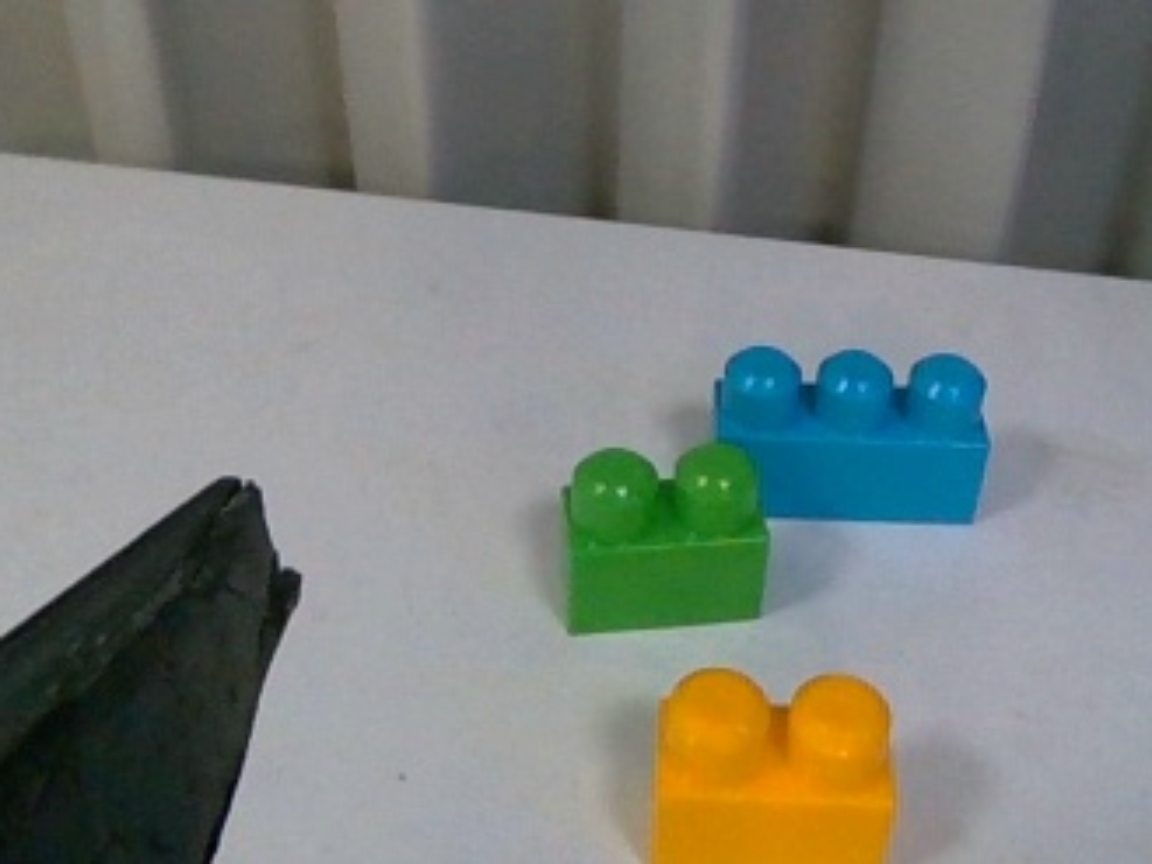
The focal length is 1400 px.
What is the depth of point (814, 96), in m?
0.702
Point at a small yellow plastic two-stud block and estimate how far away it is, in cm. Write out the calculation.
Pixel: (765, 792)
Edge pixels: (657, 770), (895, 784)
Size in pixels = √((895 - 657)² + (784 - 770)²) = 238 px
Physical size ≈ 6.2 cm
Distance from the camera = focal length × physical size / size in pixels = 1400 × 6.2 / 238 = 36.5 cm
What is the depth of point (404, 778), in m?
0.404
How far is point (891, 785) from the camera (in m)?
0.365
